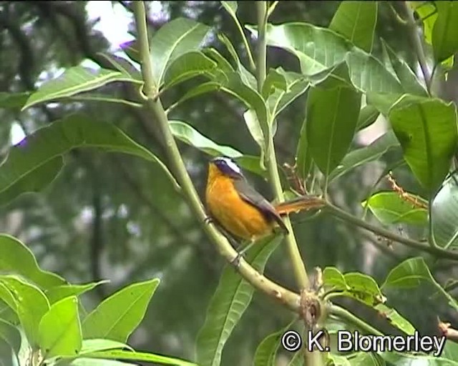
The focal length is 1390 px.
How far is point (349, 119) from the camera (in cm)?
143.4
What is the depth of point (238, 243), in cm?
151.5
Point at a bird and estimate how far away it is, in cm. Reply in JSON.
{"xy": [245, 205], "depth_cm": 151.4}
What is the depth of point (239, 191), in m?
1.571
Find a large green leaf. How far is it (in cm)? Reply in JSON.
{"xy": [331, 54], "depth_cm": 143.8}
